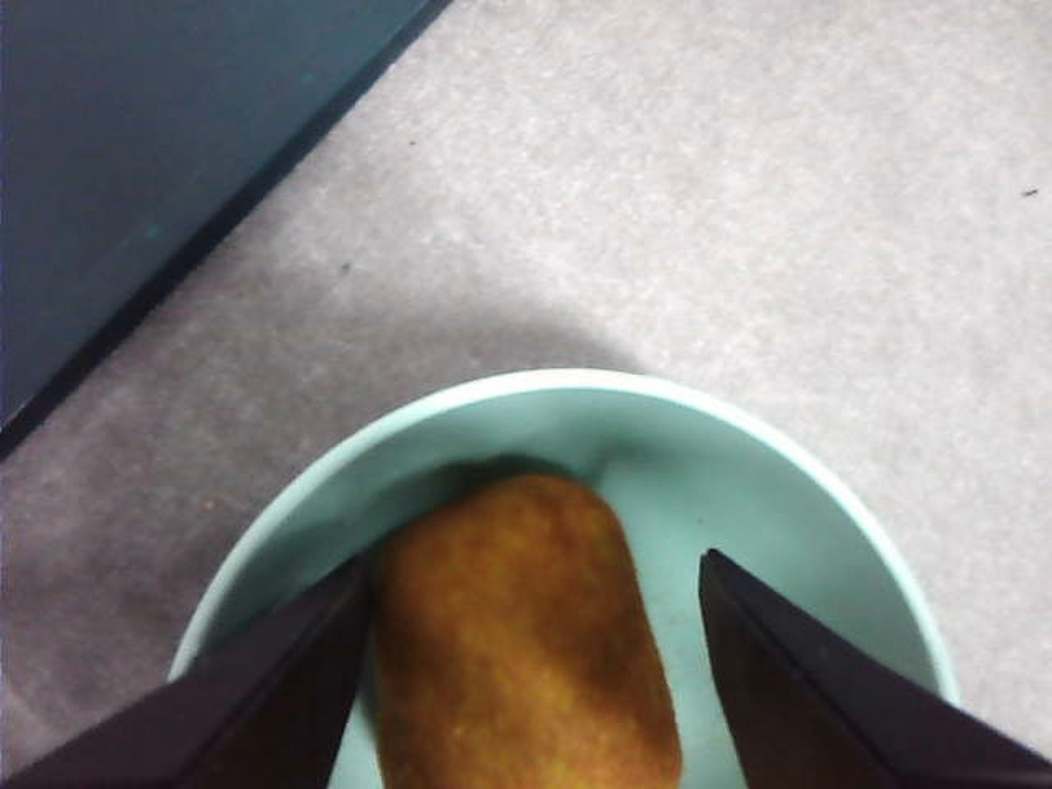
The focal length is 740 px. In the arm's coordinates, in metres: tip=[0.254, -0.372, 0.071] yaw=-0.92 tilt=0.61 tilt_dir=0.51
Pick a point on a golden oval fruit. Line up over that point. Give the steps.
Golden oval fruit: at (520, 643)
Spot straight below the gripper: (544, 575)
Error right in the image ~ -0.004 m
Error up in the image ~ -0.011 m
Image right, in the arm's axes = (cos(yaw), sin(yaw)) = (cos(-0.92), sin(-0.92)) = (0.606, -0.796)
Image up, in the arm's axes = (-sin(yaw), cos(yaw)) = (0.796, 0.606)
Move = error right * image right + error up * image up = -0.004 * (0.606, -0.796) + (-0.011) * (0.796, 0.606) = (-0.011, -0.003) m
New position = tip + move = (0.254, -0.372) + (-0.011, -0.003) = (0.243, -0.375) m
Length of the move = sqrt((-0.011)**2 + (-0.003)**2) = 0.011 m
Lined up already (within 0.02 m)? 0.011 < 0.02, so yes
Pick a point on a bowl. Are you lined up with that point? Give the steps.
Bowl: at (773, 492)
Spot straight below the gripper: (544, 575)
Error right in the image ~ 0.040 m
Error up in the image ~ 0.013 m
Image right, in the arm's axes = (cos(yaw), sin(yaw)) = (cos(-0.92), sin(-0.92)) = (0.606, -0.796)
Image up, in the arm's axes = (-sin(yaw), cos(yaw)) = (0.796, 0.606)
Move = error right * image right + error up * image up = 0.040 * (0.606, -0.796) + 0.013 * (0.796, 0.606) = (0.035, -0.024) m
New position = tip + move = (0.254, -0.372) + (0.035, -0.024) = (0.289, -0.396) m
Length of the move = sqrt(0.035**2 + (-0.024)**2) = 0.042 m
Lined up (within 0.02 m)? 0.042 >= 0.02, so no
